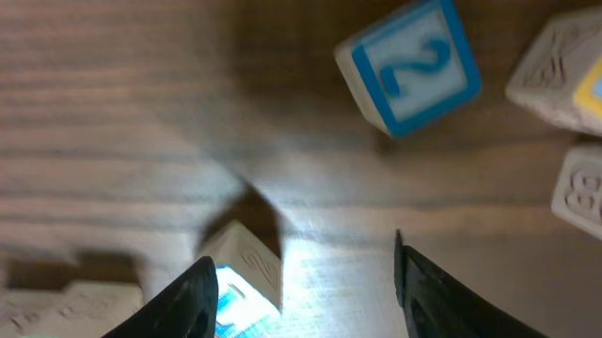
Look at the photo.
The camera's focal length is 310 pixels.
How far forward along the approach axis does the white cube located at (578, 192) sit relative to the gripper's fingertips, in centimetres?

3.4 centimetres

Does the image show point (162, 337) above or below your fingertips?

below

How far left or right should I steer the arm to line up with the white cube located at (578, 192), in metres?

right 0.111 metres

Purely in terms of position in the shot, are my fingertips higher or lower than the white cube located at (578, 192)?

lower

